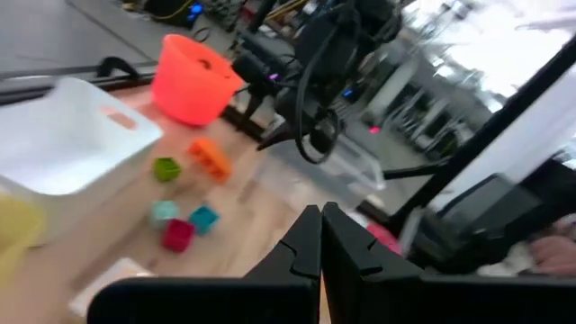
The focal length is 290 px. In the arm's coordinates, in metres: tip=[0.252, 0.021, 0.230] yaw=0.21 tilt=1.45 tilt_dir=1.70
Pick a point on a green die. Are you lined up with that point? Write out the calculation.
Green die: pixel (166, 167)
Going straight down, the gripper lands: below the image
Error right in the image ~ -0.094 m
Error up in the image ~ 0.302 m
Image right, in the arm's axes = (cos(yaw), sin(yaw)) = (cos(0.21), sin(0.21)) = (0.978, 0.208)
Image up, in the arm's axes = (-sin(yaw), cos(yaw)) = (-0.208, 0.978)
Move = error right * image right + error up * image up = -0.094 * (0.978, 0.208) + 0.302 * (-0.208, 0.978) = (-0.155, 0.276) m
Target = tip + move = (0.252, 0.021) + (-0.155, 0.276) = (0.097, 0.297) m
Distance to move = sqrt((-0.155)**2 + 0.276**2) = 0.317 m
Lined up (within 0.02 m)? 0.317 >= 0.02, so no
